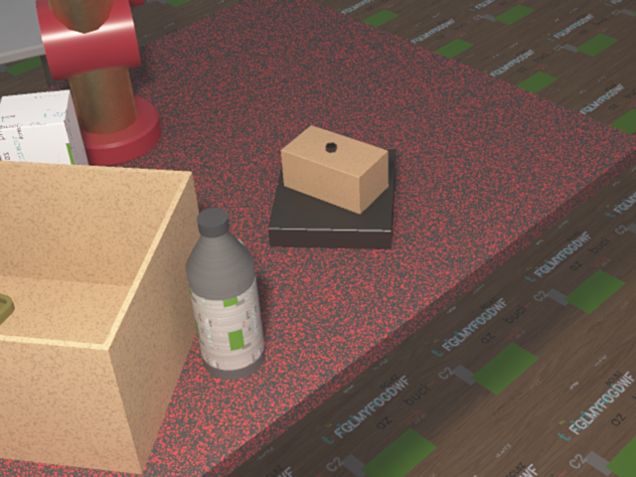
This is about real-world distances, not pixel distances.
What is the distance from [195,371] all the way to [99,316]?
0.145m

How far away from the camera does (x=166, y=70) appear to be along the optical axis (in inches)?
60.08

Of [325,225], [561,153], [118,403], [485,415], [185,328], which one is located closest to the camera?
[118,403]

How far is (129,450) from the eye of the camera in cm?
89.7

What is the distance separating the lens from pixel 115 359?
2.721 ft

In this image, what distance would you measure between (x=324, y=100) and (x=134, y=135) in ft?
0.954

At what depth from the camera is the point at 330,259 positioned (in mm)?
1146

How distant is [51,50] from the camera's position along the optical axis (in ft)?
3.993

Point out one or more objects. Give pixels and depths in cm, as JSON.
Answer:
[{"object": "bottle", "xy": [225, 299], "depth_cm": 93.4}]

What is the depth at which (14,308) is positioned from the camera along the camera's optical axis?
43.45 inches

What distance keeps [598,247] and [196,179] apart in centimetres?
137.0

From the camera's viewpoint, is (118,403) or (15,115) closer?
(118,403)

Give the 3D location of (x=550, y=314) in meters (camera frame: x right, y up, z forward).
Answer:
(0.529, -0.173, 2.188)

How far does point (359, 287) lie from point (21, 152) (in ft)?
1.346

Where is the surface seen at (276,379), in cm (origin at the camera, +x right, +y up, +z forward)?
(-4.3, -14.7, 100.3)

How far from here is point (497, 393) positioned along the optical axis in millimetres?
2016

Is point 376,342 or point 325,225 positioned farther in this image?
point 325,225

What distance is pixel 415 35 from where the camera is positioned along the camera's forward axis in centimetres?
325.7
